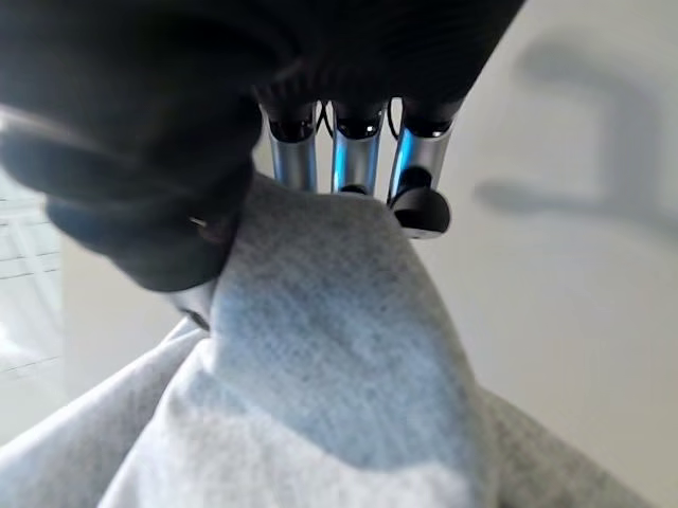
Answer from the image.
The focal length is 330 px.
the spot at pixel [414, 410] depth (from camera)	6.5 centimeters
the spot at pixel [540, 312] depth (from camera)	37.8 centimeters
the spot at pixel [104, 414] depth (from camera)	7.8 centimeters
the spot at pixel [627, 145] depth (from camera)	31.4 centimeters
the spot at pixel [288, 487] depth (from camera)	6.5 centimeters
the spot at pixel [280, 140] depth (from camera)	12.9 centimeters
